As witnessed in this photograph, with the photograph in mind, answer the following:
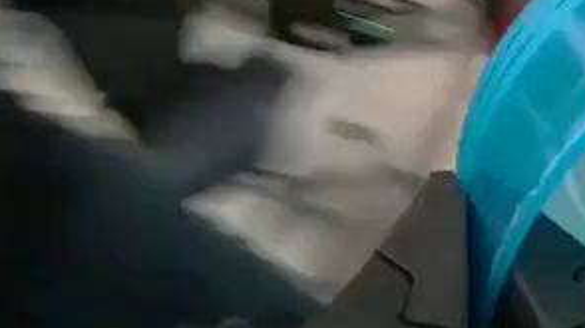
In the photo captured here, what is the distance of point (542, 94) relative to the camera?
0.085 metres

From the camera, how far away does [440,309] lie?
0.205 feet

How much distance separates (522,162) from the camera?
0.270 feet

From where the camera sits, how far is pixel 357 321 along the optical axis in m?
0.062

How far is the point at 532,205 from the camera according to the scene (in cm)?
7.4

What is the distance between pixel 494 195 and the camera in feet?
0.278

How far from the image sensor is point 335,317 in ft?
0.206
